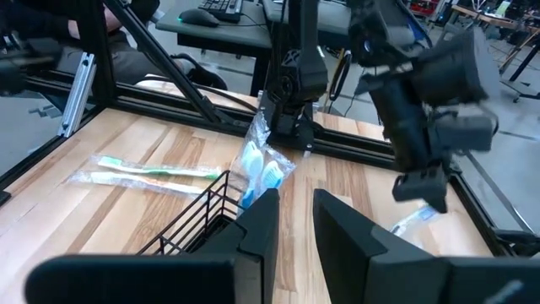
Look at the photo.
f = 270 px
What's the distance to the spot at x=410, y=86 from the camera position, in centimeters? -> ~32.1 cm
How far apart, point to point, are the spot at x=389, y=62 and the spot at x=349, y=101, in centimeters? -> ~262.5 cm
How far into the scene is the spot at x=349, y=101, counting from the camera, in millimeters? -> ~2818 mm
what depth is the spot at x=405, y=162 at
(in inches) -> ~13.6 in
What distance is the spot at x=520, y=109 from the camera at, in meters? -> ~3.574 m
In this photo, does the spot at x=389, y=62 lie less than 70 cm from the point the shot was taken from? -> Yes
